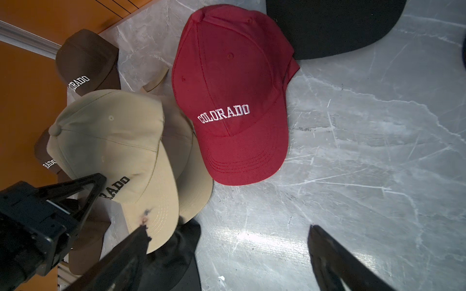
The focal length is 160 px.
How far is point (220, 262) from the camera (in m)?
0.31
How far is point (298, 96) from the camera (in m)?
0.26
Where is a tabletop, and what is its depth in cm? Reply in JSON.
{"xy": [365, 150], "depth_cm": 22.2}
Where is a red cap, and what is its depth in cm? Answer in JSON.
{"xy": [232, 75], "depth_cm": 20.2}
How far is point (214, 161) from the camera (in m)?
0.28
